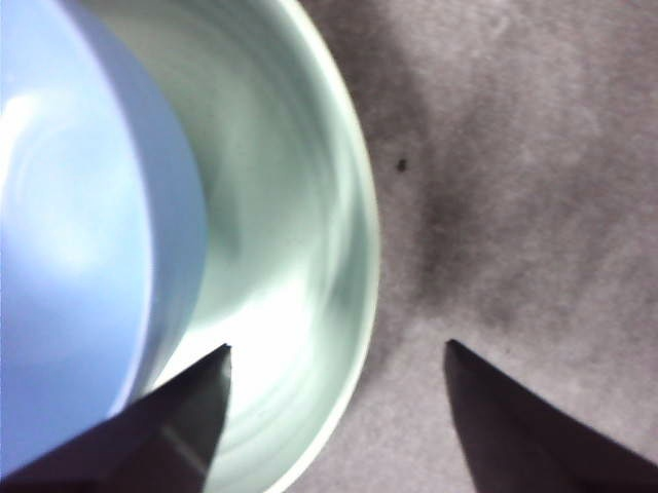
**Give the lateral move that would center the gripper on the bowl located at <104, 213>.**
Left 7.7 centimeters.

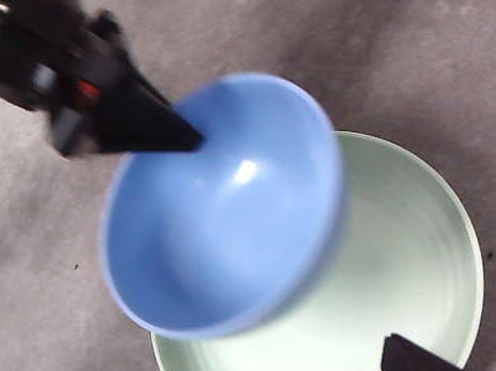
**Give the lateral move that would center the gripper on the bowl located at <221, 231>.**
Right 2.7 centimeters.

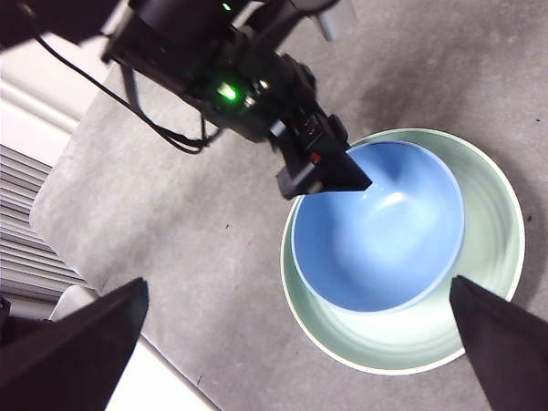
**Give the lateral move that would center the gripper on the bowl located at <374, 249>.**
Right 6.3 centimeters.

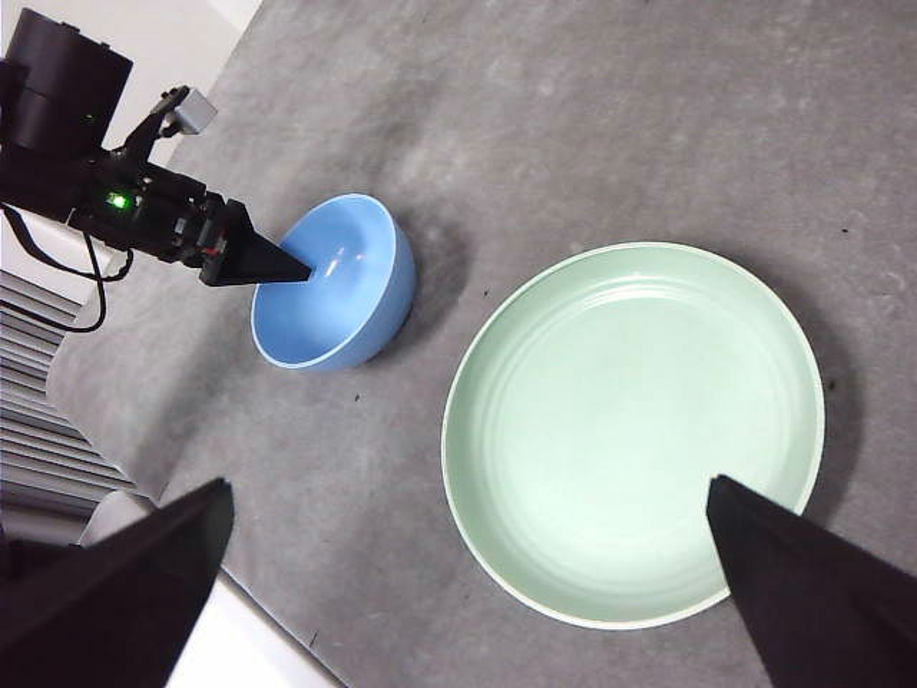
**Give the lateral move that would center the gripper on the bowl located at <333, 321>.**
Left 10.5 centimeters.

